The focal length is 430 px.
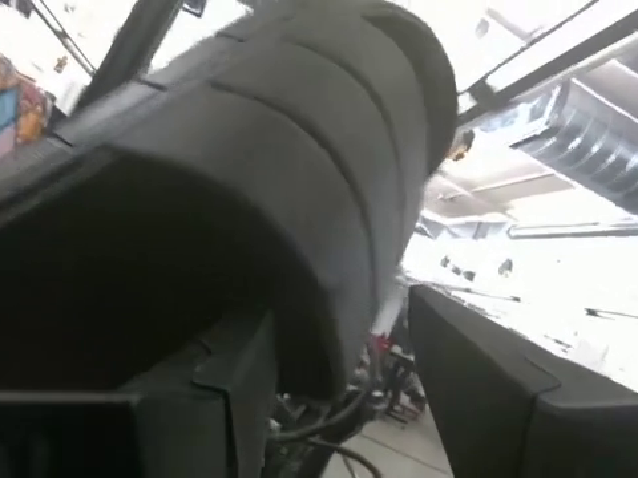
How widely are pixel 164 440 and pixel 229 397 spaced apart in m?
0.021

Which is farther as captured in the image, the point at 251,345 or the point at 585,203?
the point at 585,203

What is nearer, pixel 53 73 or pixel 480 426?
pixel 480 426

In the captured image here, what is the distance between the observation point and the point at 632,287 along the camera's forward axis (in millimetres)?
3791

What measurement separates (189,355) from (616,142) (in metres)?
3.197

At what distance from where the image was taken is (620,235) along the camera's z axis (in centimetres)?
370.3

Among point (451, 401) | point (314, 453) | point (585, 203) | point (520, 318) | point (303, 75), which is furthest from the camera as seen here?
point (520, 318)

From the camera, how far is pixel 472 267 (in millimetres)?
4552

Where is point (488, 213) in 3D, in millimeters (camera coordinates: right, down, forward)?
(1763, -272, 4576)

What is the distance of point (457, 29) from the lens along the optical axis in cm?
229.2

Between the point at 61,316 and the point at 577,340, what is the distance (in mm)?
4786

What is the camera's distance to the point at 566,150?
2.694m

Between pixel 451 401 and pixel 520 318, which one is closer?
pixel 451 401

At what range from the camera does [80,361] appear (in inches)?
4.14

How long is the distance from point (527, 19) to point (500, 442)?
2585 mm

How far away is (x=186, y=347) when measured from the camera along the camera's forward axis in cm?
6.9

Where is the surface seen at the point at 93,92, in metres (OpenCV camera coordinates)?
(-0.219, -0.142, 0.400)

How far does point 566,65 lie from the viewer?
153.7 cm

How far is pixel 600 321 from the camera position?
13.067 feet

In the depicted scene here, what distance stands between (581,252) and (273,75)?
4.612m

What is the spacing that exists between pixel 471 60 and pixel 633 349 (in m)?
3.086

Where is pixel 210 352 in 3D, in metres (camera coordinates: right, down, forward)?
(-0.017, 0.018, 0.068)

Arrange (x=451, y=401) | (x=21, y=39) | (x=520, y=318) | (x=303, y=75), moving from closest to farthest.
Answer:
(x=451, y=401) → (x=303, y=75) → (x=21, y=39) → (x=520, y=318)
